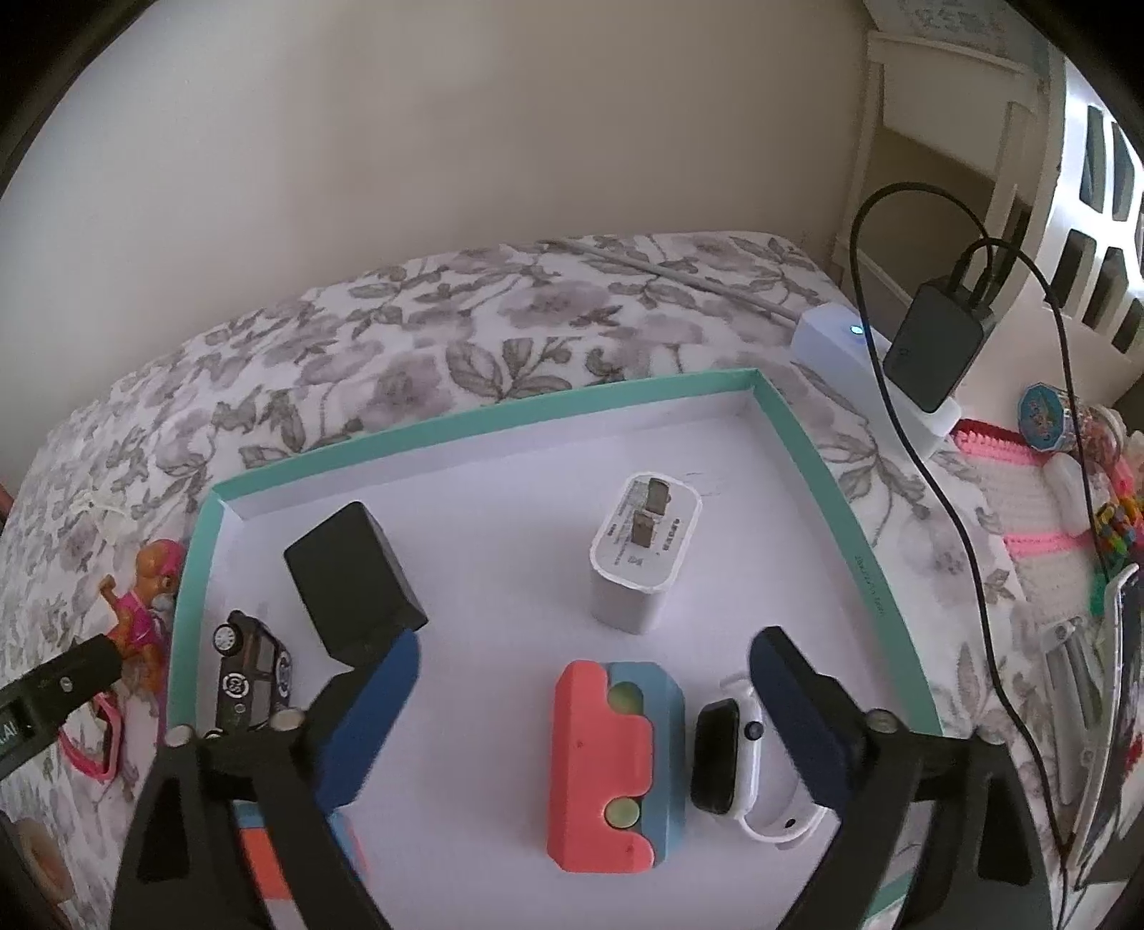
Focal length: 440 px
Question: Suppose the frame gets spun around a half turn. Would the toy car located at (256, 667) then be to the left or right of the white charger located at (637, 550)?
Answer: right

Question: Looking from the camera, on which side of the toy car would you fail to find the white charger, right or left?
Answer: left

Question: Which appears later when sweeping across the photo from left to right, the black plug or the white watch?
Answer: the black plug

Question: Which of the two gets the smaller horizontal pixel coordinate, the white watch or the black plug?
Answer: the white watch

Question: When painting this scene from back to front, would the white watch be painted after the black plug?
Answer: yes

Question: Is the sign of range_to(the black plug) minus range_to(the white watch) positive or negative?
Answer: positive

